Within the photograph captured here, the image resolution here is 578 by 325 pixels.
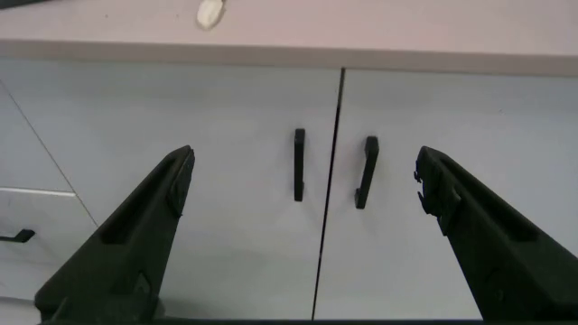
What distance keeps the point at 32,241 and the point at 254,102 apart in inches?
20.73

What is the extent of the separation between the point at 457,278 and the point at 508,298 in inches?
20.87

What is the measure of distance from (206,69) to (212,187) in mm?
173

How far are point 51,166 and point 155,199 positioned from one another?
0.403 meters

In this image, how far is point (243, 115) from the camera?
30.7cm

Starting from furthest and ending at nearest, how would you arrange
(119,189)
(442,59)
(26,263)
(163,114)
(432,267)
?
(26,263) > (432,267) > (119,189) > (163,114) > (442,59)

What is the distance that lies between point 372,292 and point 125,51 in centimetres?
57.4

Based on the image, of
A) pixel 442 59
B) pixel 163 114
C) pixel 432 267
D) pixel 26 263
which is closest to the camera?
pixel 442 59

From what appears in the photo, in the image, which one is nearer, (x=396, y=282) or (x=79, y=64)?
(x=79, y=64)

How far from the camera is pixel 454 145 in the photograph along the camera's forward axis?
1.019 feet

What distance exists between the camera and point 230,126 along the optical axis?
31.9cm

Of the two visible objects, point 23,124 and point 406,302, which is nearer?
point 23,124

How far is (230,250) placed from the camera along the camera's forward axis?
50.3cm

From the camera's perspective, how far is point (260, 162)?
1.160ft

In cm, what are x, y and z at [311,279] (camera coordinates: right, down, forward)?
(4.6, 22.5, 55.9)

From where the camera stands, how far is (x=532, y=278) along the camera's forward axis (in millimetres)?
65

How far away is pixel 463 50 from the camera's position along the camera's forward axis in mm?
238

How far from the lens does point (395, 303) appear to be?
606mm

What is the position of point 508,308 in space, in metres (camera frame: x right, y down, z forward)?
(0.055, 0.037, 0.072)

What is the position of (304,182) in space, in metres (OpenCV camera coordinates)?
(0.022, 0.027, 0.374)

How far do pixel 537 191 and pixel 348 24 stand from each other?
30.4 cm

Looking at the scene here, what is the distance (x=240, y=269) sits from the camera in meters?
0.547

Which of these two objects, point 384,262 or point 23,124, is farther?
point 384,262
